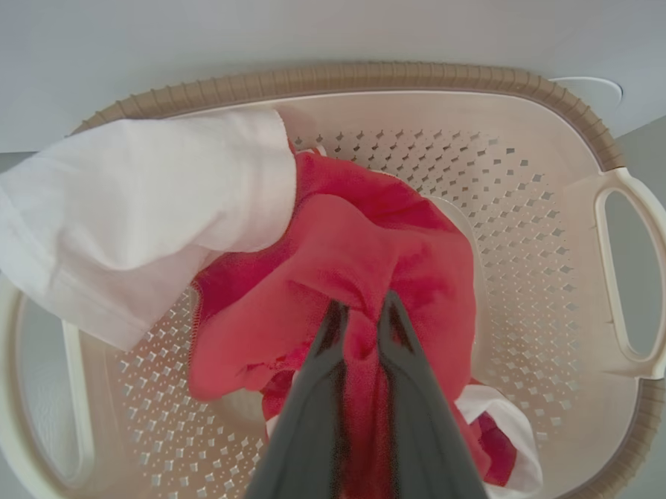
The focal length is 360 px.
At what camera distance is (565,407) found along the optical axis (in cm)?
18.7

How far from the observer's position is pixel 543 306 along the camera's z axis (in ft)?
0.678

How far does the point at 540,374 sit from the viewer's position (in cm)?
20.3

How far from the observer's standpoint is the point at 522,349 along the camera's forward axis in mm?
217

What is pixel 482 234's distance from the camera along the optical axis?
244 millimetres

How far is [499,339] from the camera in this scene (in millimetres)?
234

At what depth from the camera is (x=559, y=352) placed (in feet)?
0.642

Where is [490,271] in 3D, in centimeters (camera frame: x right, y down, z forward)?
(10.9, 1.6, 24.2)

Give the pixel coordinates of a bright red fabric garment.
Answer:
(365,235)

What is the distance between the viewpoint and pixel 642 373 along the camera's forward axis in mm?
149
